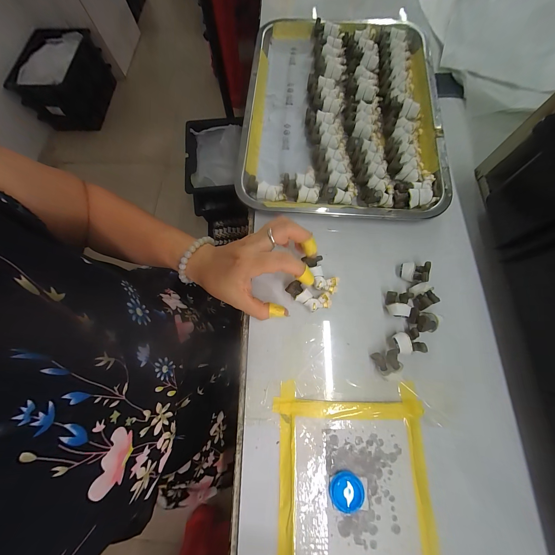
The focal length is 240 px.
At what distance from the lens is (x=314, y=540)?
0.20 m

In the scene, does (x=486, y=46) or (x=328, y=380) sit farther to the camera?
(x=486, y=46)

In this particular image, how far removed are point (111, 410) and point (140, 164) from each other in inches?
82.07

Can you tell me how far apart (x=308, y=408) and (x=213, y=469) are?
264mm

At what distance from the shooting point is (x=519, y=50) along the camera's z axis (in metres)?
0.40

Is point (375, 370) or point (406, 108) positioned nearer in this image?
point (375, 370)

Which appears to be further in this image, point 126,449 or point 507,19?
point 507,19

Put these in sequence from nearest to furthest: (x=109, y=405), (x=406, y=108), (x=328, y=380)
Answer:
1. (x=109, y=405)
2. (x=328, y=380)
3. (x=406, y=108)

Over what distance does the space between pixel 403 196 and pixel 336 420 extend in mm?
254

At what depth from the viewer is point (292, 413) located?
233 millimetres

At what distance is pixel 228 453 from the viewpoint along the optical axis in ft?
1.25

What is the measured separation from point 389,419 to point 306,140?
34.9 centimetres

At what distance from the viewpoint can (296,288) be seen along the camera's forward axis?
25.0 centimetres

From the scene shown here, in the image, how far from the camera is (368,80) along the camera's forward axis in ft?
1.10

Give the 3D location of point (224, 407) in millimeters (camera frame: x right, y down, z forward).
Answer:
(-87, 214, 390)

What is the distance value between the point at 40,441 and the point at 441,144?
18.84 inches

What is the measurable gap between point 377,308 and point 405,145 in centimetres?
21.4

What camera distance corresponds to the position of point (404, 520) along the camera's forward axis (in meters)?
0.20

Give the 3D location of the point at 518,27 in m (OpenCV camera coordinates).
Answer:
(0.409, -0.426, 0.400)

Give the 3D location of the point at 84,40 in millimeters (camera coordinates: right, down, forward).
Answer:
(-1188, -1460, 1449)

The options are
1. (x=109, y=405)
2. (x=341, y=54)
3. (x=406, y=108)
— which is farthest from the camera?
(x=341, y=54)

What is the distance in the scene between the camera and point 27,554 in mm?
134

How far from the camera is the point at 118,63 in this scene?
1.60 m
